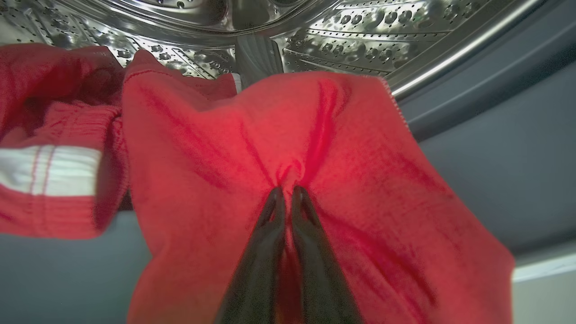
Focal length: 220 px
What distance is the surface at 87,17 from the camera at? Roughly 246mm from the viewpoint.
